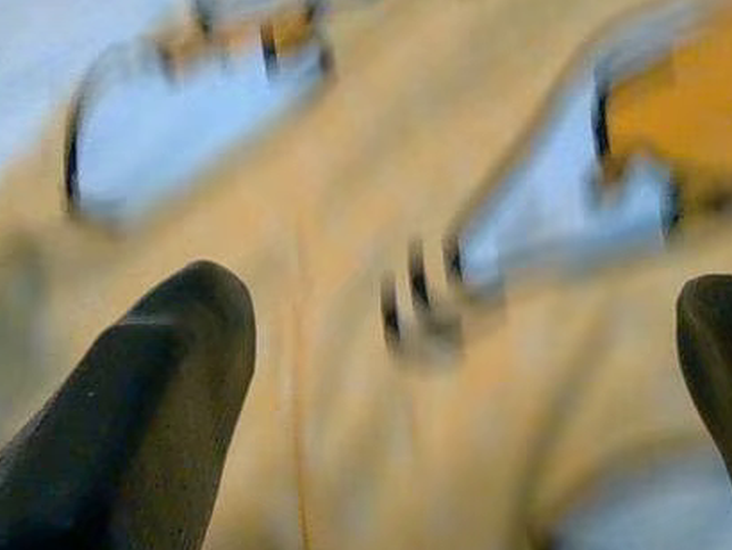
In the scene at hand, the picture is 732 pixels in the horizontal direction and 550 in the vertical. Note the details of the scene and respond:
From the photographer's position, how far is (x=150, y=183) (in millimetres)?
310

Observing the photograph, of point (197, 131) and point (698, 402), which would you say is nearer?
point (698, 402)

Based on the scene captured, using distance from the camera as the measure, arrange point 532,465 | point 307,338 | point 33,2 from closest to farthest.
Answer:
point 532,465 → point 307,338 → point 33,2

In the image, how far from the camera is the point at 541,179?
24.7cm

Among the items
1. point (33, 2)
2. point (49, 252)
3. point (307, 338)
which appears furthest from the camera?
point (33, 2)

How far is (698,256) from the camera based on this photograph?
214 mm

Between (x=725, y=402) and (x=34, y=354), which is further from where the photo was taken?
(x=34, y=354)

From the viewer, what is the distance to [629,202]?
0.231 m

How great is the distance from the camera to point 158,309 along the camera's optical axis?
8.5 cm

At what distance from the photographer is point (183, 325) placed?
82 millimetres

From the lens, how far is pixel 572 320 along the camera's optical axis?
8.49 inches

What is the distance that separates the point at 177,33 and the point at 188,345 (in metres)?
0.343

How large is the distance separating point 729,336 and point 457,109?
206mm

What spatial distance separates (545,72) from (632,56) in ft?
0.113

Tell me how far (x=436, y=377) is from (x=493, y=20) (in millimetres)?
176

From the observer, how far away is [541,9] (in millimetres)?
311

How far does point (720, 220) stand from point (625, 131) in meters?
0.050

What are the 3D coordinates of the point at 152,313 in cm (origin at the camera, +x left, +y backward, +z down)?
(2.4, -8.5, 0.4)

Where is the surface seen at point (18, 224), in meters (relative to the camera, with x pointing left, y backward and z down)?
(0.150, -0.320, -0.022)

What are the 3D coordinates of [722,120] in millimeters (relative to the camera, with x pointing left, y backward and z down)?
(-123, -239, -53)

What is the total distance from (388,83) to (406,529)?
180mm

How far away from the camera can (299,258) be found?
25.9cm

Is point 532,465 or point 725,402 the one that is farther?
point 532,465
